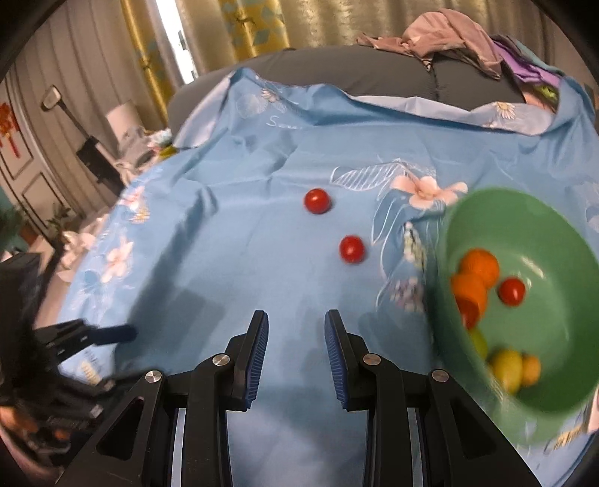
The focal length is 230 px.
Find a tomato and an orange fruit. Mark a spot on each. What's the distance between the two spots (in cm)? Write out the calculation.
Tomato: at (317, 202), depth ≈ 26.6 cm
Orange fruit: at (481, 262), depth ≈ 15.6 cm
Offset in the image plane ≈ 15.5 cm
Depth offset = 26.6 - 15.6 = 11.0 cm
Distance = √(offset in the image plane² + depth offset²) = √(15.5² + 11.0²) = 19.0 cm
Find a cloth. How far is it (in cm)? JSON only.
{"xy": [227, 242], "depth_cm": 28.1}
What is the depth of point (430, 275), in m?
0.164
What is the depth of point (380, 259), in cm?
22.2
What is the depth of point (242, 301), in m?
0.223
